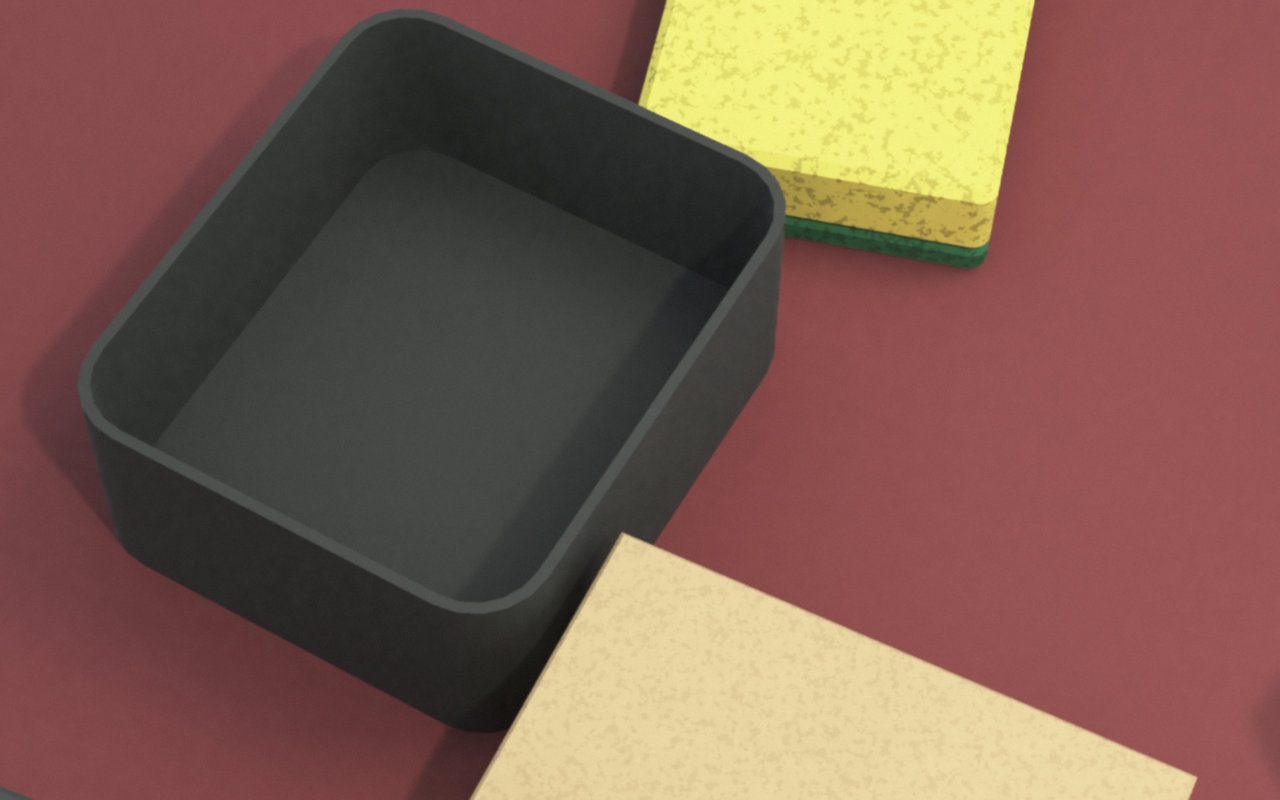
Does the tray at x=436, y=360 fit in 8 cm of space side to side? no
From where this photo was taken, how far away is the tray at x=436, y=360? 57.8 cm
